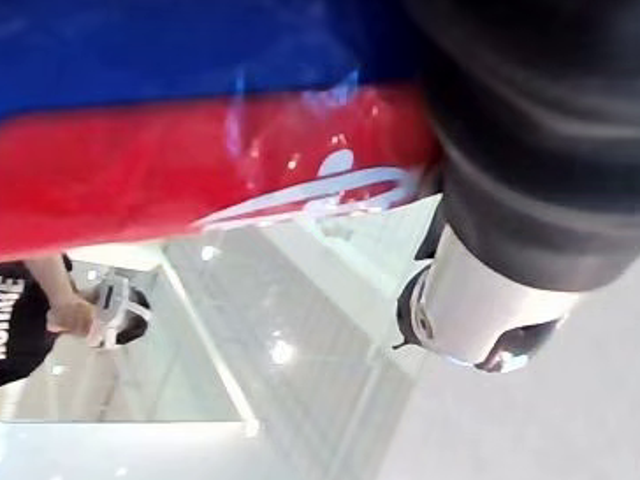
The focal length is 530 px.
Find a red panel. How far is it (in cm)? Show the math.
Position in the image: (196, 174)
Endpoints: (196, 101), (211, 213)
Size in pixels = √((211 − 196)² + (213 − 101)²) = 113 px
Actual size ≈ 1.3 cm
Distance from the camera = focal length × actual size ÷ size in pixels = 530 × 1.3 ÷ 113 = 6.1 cm
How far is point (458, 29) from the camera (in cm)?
6.1
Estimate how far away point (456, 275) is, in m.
0.098
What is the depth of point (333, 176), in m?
0.069
